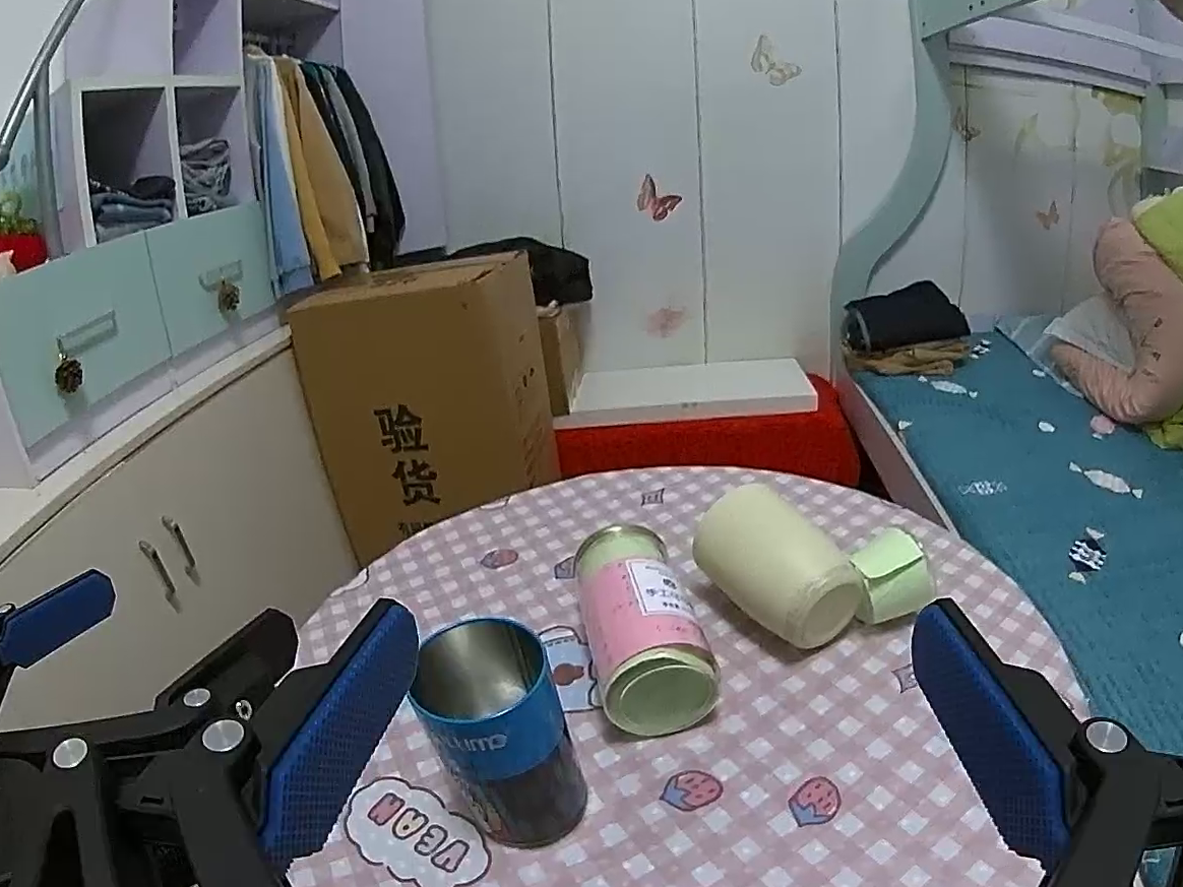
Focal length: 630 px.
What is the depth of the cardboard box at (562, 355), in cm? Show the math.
True span ≈ 28.0 cm
Edge pixels: (562, 306), (562, 415)
Span in pixels = 415 − 306 = 109 px
Distance = focal length × true span ÷ span in pixels = 630 × 28.0 ÷ 109 = 161.8 cm
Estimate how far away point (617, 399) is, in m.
1.646
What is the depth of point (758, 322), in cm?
182.4
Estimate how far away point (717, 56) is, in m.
1.498
